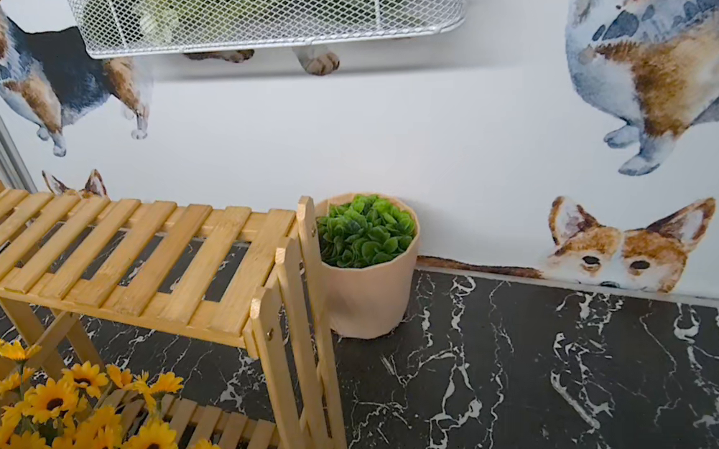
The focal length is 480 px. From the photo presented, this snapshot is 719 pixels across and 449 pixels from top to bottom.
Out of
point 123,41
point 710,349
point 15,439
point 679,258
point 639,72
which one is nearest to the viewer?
point 15,439

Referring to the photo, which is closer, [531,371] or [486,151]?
[531,371]

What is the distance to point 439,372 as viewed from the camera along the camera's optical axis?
55.8cm

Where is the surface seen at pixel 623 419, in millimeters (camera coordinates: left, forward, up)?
(-234, 515, -169)

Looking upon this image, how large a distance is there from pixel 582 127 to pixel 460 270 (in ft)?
0.701

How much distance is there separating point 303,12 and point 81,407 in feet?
1.195

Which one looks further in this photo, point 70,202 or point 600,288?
point 600,288

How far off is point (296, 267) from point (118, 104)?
0.542m

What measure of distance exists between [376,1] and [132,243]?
265 mm

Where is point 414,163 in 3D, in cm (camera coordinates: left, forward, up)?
(-5.9, 63.1, 7.0)

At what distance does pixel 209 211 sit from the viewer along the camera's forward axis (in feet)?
1.062

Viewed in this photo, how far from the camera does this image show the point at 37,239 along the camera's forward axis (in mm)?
316

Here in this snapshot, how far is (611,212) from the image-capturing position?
0.621 meters

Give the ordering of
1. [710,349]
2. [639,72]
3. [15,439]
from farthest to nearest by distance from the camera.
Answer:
[710,349] → [639,72] → [15,439]

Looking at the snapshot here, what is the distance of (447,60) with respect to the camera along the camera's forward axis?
1.822 feet

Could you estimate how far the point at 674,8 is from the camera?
1.635ft

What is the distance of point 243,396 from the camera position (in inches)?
21.01

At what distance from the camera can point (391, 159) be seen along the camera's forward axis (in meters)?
0.634

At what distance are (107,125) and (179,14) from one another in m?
0.340

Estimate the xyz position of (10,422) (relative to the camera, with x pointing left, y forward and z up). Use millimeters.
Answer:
(264, 317, -142)

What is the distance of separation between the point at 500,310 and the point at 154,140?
0.525 m

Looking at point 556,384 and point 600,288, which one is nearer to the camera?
point 556,384

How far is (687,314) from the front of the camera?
60.7 cm
